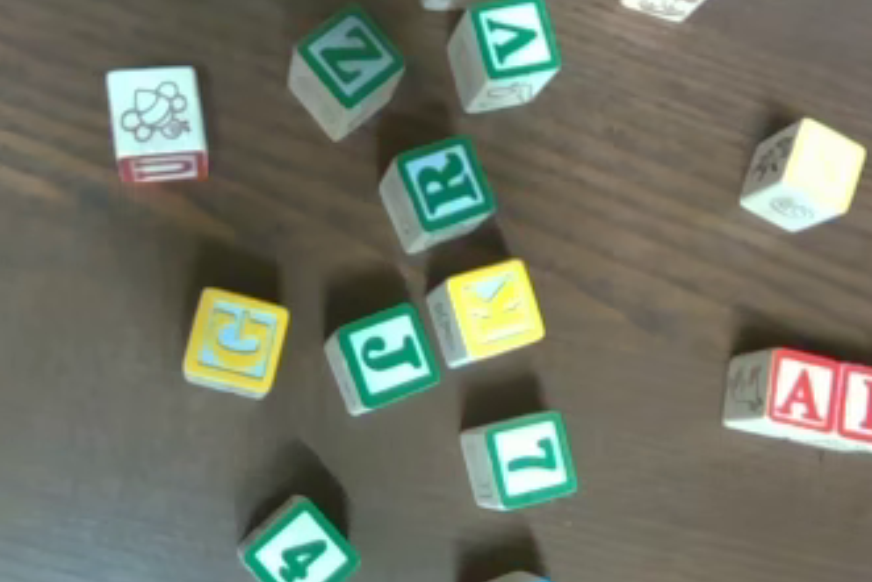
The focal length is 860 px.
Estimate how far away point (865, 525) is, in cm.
35.8
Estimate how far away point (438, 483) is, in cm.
32.6
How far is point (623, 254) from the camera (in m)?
0.347
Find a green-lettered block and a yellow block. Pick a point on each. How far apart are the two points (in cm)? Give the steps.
Green-lettered block: pixel (299, 559), depth ≈ 28.6 cm
Yellow block: pixel (241, 325), depth ≈ 28.7 cm
Offset in the image plane ≈ 8.1 cm
Depth offset = 28.7 − 28.6 = 0.1 cm
Straight-line distance = √(offset in the image plane² + depth offset²) = √(8.1² + 0.1²) = 8.1 cm
